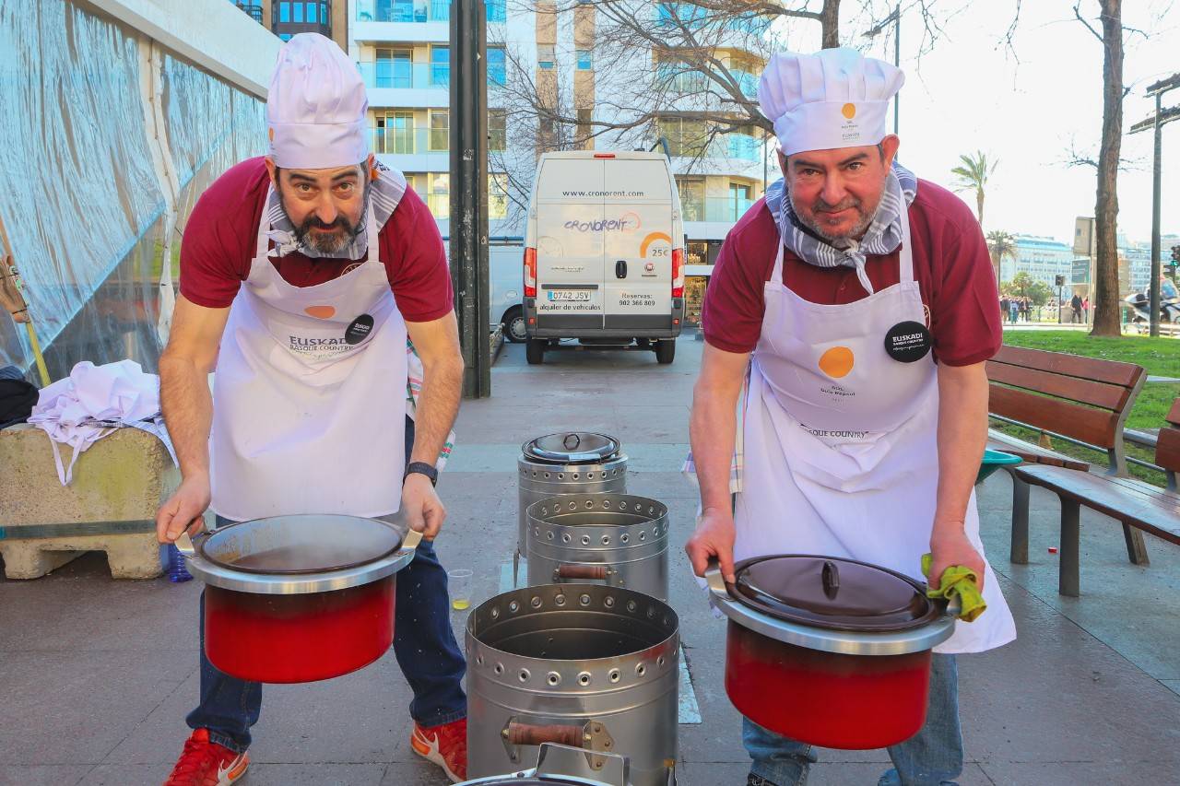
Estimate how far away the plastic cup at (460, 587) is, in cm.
409.4
